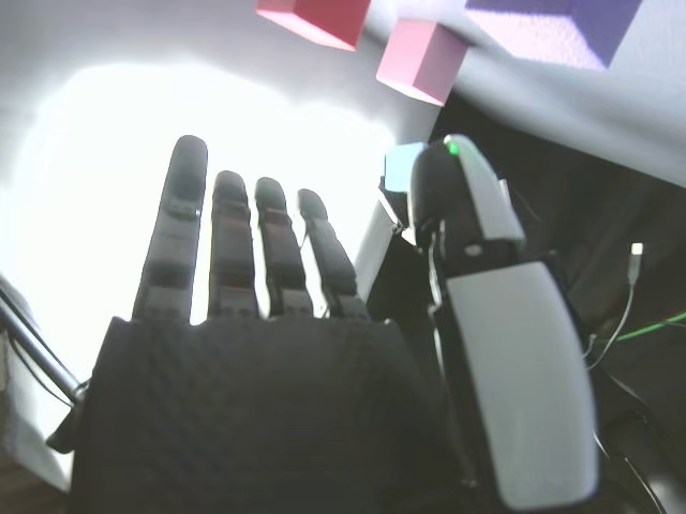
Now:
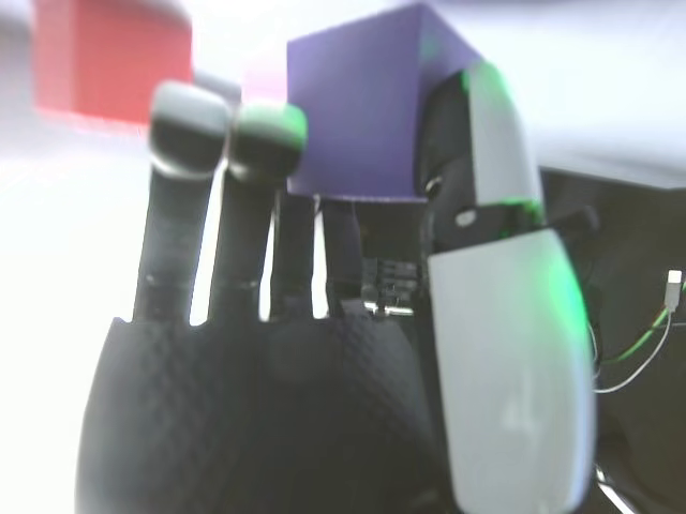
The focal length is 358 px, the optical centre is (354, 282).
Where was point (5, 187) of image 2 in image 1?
[188, 87]
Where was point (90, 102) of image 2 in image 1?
[304, 15]
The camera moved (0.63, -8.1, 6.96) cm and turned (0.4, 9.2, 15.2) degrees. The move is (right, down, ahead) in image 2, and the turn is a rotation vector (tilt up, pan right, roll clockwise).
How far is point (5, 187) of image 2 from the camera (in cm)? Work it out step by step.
In image 1: (188, 87)
Lens distortion: too large to triangulate
Depth ≈ 34.2 cm
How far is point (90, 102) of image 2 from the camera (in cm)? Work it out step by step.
In image 1: (304, 15)
Lens distortion: too large to triangulate
Depth ≈ 17.3 cm
